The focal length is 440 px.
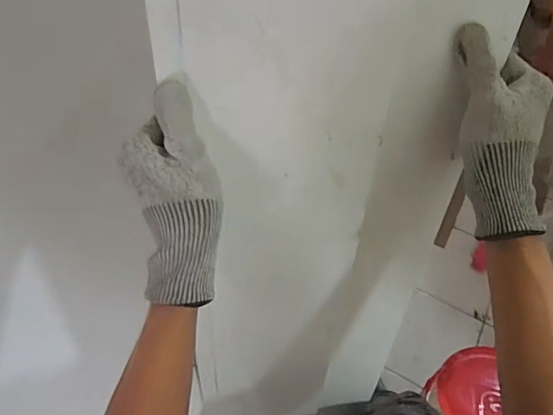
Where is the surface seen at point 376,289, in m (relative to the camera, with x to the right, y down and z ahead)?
(0.129, 0.102, 0.568)

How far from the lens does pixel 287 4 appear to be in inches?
11.10

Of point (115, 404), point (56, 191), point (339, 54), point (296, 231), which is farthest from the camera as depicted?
point (56, 191)

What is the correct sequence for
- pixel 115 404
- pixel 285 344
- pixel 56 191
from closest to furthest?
1. pixel 115 404
2. pixel 285 344
3. pixel 56 191

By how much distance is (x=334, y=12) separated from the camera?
0.288 m

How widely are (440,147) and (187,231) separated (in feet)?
0.775

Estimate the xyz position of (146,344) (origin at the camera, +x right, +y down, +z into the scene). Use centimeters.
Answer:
(-9.7, 10.2, 37.2)

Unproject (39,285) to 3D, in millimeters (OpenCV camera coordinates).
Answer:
(-476, 148, 995)

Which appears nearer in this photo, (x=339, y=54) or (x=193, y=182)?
(x=339, y=54)

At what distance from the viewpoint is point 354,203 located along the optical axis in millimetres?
433

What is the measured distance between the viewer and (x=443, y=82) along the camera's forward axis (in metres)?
0.346

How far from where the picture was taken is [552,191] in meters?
1.710

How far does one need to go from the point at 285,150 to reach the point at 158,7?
0.150 m

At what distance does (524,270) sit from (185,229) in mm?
273

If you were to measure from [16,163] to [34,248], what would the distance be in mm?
189

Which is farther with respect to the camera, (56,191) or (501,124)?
(56,191)

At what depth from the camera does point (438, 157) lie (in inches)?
15.93

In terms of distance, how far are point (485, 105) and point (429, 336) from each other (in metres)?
1.404

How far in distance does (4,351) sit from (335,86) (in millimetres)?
936

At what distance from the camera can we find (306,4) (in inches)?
11.14

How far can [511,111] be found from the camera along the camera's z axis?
31.7cm

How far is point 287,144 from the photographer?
37.0 cm

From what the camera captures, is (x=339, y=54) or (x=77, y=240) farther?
(x=77, y=240)
